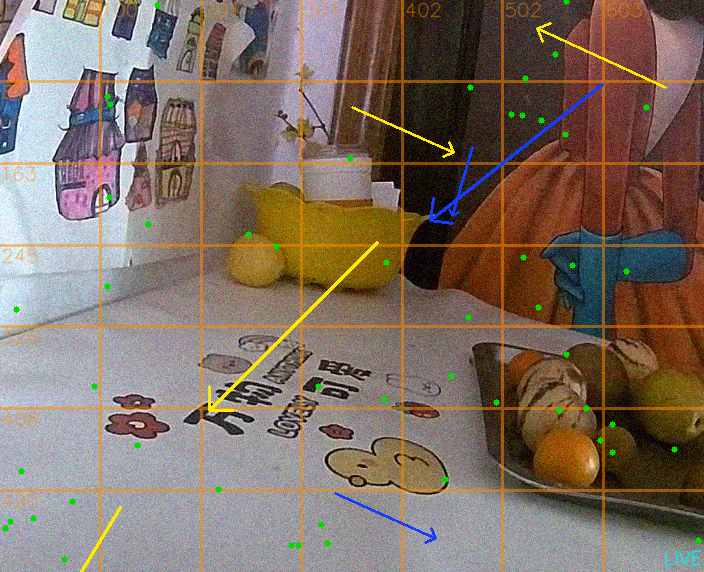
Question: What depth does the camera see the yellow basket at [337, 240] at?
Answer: 697 millimeters.

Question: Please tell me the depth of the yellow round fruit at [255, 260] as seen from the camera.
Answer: 671 millimeters.

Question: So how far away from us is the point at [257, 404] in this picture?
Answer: 355 millimeters.

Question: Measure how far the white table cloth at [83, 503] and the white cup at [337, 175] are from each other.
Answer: 549 millimeters.

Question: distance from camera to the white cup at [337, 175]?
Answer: 721 millimeters.

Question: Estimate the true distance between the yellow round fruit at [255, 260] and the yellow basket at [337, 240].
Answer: 90 millimeters.

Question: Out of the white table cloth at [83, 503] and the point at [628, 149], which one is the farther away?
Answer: The point at [628, 149].

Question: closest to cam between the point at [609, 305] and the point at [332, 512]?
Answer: The point at [332, 512].

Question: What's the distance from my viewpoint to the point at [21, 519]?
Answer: 198 millimeters.

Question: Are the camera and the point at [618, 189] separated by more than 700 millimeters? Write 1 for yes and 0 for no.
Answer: 1

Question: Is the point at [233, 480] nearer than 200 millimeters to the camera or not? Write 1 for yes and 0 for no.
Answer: 0

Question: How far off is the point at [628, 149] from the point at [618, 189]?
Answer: 71 millimeters.

